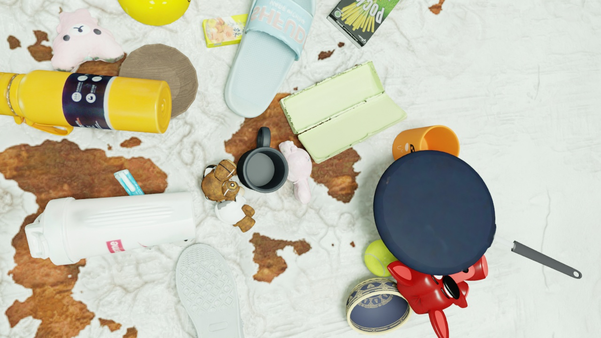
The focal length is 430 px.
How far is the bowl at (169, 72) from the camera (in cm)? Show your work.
Edge pixels: (130, 52), (192, 102)
Actual size across the view ≈ 12.4 cm
Size in the image = √((192 - 130)² + (102 - 52)²) = 80 px
Distance = focal length × actual size / size in the image = 430 × 12.4 / 80 = 66.7 cm
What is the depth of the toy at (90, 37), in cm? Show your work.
Edge pixels: (52, 52), (124, 53)
Actual size across the view ≈ 10.6 cm
Size in the image = √((124 - 52)² + (53 - 52)²) = 72 px
Distance = focal length × actual size / size in the image = 430 × 10.6 / 72 = 63.3 cm
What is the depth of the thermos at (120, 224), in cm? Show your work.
Edge pixels: (26, 238), (194, 213)
Actual size across the view ≈ 24.6 cm
Size in the image = √((194 - 26)² + (238 - 213)²) = 170 px
Distance = focal length × actual size / size in the image = 430 × 24.6 / 170 = 62.2 cm
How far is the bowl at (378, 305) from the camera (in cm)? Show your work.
Edge pixels: (345, 308), (411, 308)
Actual size across the view ≈ 11.5 cm
Size in the image = 411 - 345 = 66 px
Distance = focal length × actual size / size in the image = 430 × 11.5 / 66 = 74.9 cm
